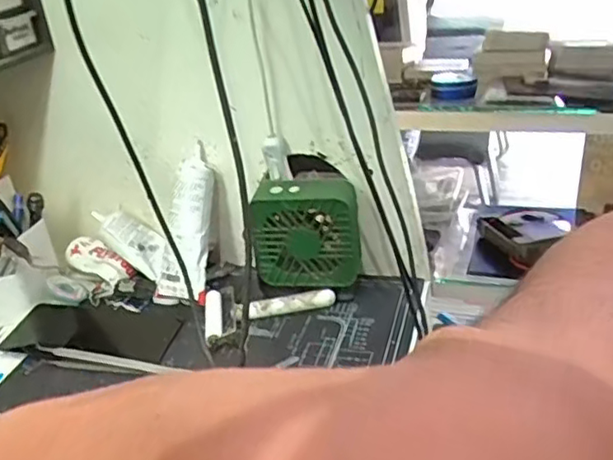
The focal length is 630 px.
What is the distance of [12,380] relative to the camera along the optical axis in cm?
54.5

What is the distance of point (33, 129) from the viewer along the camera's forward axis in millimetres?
670

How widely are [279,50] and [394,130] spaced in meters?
0.12

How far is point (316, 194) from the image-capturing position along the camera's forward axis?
554 mm

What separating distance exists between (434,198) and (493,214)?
9.9 cm

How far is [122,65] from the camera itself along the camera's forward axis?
603 millimetres

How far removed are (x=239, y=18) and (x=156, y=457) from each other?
1.643 ft

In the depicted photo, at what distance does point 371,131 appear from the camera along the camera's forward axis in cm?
47.9

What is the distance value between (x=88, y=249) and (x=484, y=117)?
0.49 meters

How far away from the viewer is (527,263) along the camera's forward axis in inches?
36.40

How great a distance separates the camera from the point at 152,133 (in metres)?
0.63

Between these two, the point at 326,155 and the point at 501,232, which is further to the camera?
the point at 501,232

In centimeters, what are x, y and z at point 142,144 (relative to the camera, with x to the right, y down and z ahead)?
(-16.8, -8.7, 64.4)

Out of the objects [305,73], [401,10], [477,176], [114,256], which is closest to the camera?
[305,73]

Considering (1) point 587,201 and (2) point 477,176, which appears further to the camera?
(2) point 477,176

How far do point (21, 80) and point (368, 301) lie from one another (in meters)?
0.42

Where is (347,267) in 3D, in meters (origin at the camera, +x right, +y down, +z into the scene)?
(0.038, 0.035, 0.582)

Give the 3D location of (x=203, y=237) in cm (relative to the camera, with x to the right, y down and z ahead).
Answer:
(-10.0, 0.7, 60.8)

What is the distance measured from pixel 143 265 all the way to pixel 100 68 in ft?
0.66

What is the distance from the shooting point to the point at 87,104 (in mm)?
636

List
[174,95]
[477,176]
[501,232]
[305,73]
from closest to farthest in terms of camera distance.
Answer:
[305,73]
[174,95]
[501,232]
[477,176]

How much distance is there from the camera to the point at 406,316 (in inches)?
21.09

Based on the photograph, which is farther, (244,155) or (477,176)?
(477,176)
